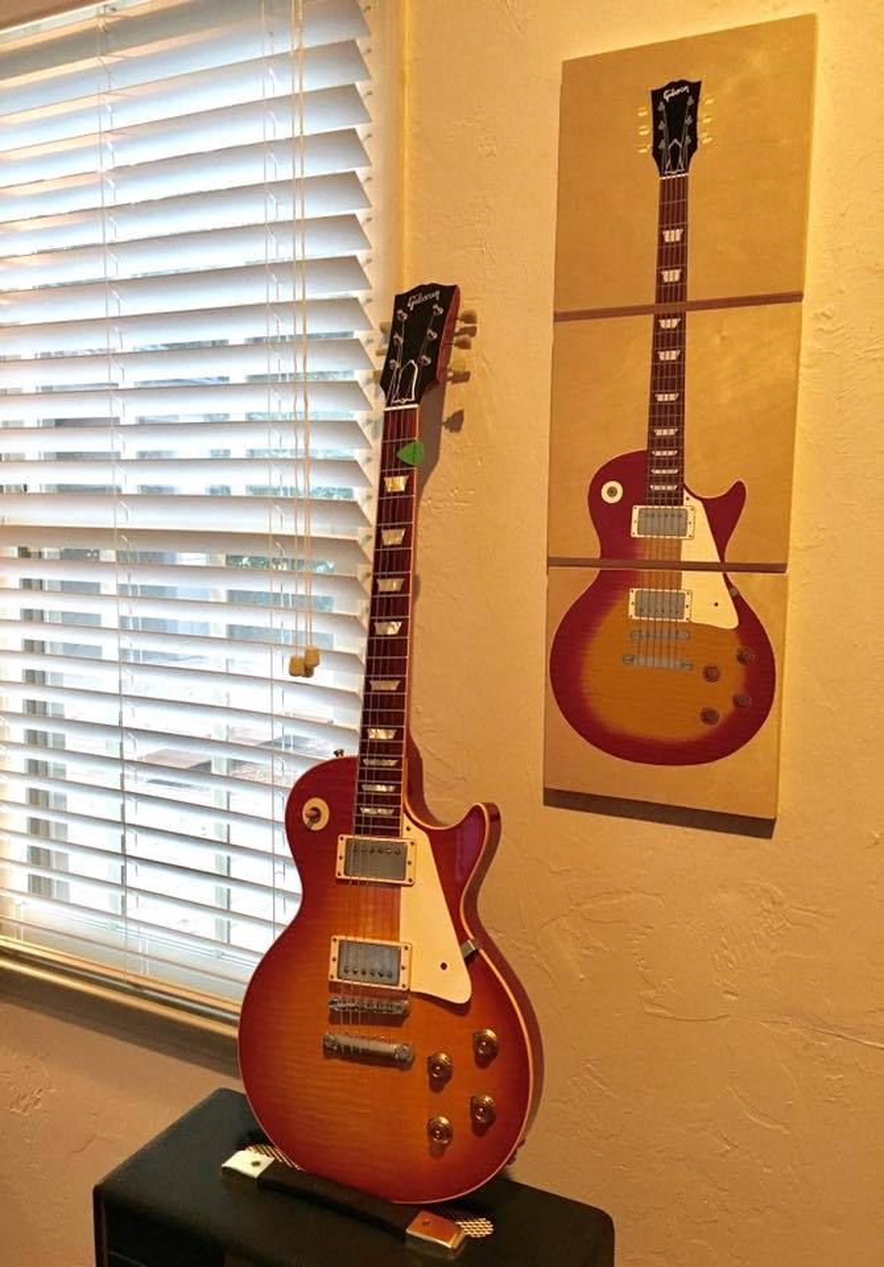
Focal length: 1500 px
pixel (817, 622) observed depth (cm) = 160.5
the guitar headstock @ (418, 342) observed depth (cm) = 166.3
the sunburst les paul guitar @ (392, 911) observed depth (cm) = 160.8
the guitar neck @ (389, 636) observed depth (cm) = 165.1
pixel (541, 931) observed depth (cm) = 177.6
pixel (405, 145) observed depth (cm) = 176.2
